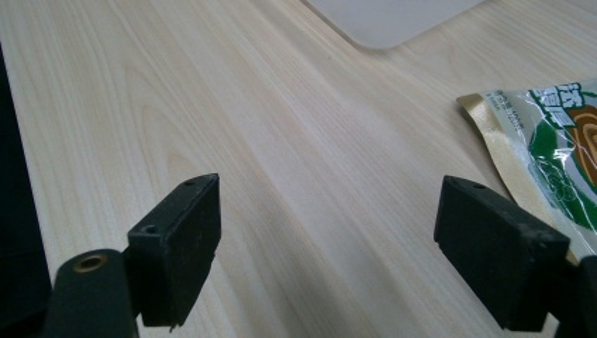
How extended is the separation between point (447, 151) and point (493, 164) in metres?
0.023

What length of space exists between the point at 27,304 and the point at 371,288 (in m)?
0.192

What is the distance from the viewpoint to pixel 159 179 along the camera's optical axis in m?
0.157

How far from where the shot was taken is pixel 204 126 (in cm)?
17.3

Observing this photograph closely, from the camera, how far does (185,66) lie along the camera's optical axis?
199mm

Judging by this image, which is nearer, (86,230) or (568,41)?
(86,230)

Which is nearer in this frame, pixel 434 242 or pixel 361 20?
pixel 434 242

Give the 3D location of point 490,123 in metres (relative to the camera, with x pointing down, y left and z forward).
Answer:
(-0.023, -0.095, 0.151)

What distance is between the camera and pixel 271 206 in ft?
0.481

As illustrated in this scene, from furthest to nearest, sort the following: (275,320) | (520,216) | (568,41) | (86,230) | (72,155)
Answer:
(568,41) → (72,155) → (86,230) → (275,320) → (520,216)

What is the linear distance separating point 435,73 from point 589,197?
0.322 feet

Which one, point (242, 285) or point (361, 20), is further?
point (361, 20)

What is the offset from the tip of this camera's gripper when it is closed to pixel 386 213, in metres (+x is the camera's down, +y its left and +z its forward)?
(0.014, -0.032, 0.030)

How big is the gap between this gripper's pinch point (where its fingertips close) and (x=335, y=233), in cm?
3.5

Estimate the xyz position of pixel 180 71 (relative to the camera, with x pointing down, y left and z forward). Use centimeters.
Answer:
(-6.3, 7.6, 19.7)

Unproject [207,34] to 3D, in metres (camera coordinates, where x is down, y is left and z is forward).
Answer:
(-0.094, 0.064, 0.214)

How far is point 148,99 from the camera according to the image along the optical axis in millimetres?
186

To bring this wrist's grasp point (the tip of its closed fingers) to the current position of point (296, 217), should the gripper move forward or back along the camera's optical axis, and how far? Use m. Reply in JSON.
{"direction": "forward", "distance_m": 0.031}

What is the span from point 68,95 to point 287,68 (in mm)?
139

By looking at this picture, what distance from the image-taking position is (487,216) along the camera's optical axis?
73mm

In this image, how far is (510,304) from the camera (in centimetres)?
6.6

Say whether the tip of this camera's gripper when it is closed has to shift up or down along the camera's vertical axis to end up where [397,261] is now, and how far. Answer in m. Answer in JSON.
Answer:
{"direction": "down", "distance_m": 0.033}

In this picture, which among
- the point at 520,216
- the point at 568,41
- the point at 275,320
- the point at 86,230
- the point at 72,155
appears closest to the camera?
the point at 520,216

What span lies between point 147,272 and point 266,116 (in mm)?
122

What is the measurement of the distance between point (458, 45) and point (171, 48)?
7.51 inches

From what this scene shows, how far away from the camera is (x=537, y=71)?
183 millimetres

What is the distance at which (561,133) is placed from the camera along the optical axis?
0.453ft
